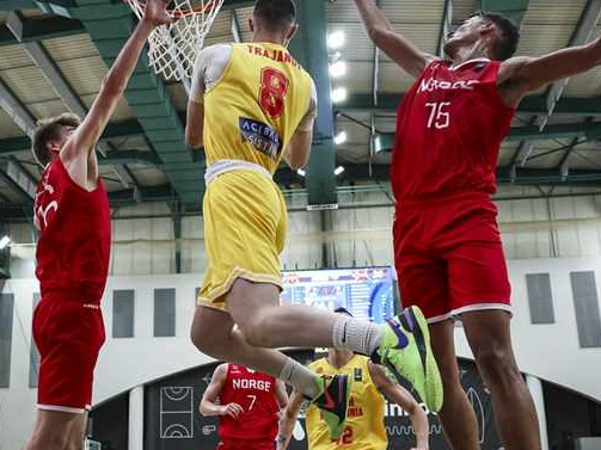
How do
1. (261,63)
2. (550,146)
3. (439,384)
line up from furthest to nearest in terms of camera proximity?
(550,146) > (261,63) > (439,384)

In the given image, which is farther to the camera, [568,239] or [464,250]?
[568,239]

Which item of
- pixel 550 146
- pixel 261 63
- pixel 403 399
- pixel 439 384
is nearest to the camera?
pixel 439 384

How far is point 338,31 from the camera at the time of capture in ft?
57.4

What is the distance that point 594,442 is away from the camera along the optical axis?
24232 millimetres

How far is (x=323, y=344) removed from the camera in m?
3.13

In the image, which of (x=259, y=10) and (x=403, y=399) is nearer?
(x=259, y=10)

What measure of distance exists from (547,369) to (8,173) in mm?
18106

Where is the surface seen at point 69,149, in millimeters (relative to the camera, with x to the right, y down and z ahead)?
(-1158, -378, 3871)

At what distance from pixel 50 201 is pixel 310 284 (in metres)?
18.3

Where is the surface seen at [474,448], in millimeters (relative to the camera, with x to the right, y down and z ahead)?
(777, 997, 3494)

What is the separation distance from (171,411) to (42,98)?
11072 mm

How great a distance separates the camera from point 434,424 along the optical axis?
2496 centimetres

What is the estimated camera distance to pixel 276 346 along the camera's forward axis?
2970 millimetres

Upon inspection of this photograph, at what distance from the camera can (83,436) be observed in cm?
419

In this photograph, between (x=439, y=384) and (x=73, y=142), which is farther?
(x=73, y=142)

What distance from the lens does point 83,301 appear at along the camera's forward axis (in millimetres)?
3897

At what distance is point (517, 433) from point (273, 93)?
1858mm

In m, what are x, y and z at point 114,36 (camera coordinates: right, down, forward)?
(-3.69, -3.73, 15.27)

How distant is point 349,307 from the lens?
21.8 meters

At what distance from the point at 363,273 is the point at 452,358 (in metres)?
18.6

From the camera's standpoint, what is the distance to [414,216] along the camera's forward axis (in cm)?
350

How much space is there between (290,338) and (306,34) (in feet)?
41.5
